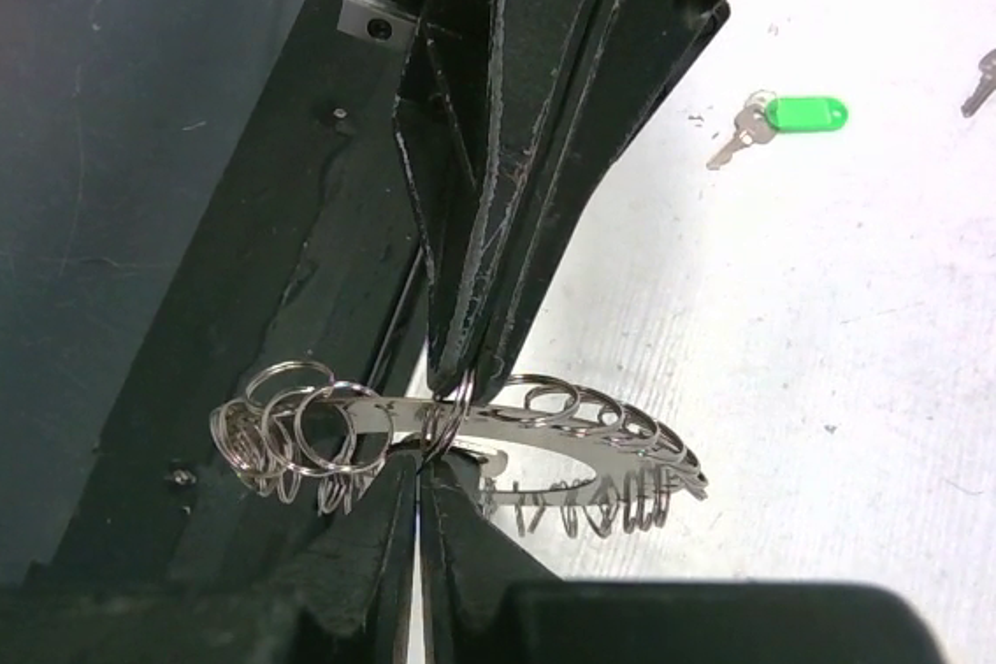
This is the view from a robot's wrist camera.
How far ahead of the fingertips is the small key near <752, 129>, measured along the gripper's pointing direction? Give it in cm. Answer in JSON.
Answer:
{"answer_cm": 30.5}
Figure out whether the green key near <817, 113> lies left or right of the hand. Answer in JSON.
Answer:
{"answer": "right"}
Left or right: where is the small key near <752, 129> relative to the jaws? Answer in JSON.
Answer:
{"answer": "right"}
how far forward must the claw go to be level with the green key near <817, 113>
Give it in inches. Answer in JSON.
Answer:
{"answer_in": 12.1}
